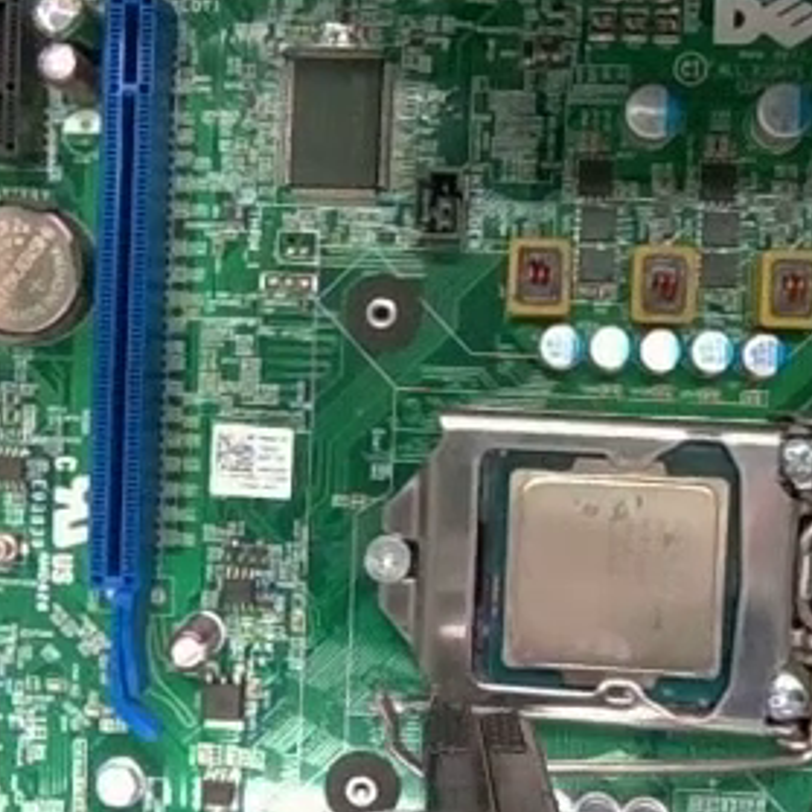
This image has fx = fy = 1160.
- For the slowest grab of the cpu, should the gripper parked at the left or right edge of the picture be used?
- Left
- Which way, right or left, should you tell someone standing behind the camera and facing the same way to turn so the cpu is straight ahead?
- Right
